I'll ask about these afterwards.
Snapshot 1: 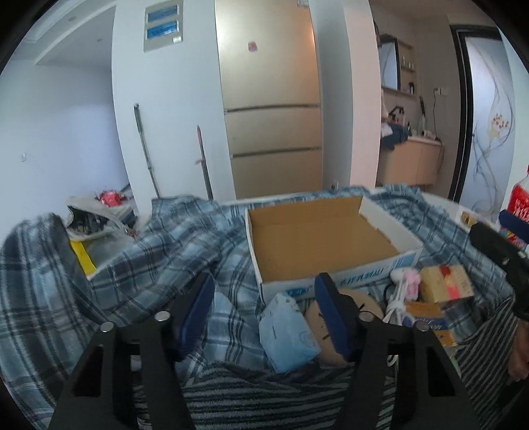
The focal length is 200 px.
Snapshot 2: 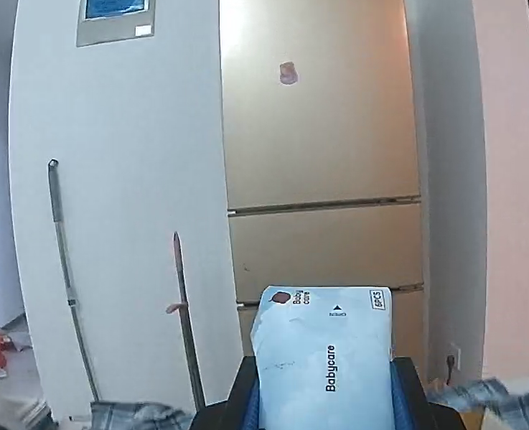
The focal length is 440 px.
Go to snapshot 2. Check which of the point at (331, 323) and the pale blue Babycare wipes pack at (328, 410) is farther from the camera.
The point at (331, 323) is further.
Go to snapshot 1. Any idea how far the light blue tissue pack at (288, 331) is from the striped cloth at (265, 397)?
It comes to 6 centimeters.
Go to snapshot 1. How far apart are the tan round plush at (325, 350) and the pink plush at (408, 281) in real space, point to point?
Around 14 centimeters.
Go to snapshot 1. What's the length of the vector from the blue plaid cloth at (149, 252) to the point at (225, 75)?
That's roughly 95 centimeters.
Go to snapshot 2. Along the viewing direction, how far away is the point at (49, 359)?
Depth: 165 centimeters.
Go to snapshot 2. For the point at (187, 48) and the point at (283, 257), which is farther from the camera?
Looks like the point at (187, 48).
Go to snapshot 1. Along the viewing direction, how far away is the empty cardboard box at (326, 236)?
I'd say 33 centimeters.
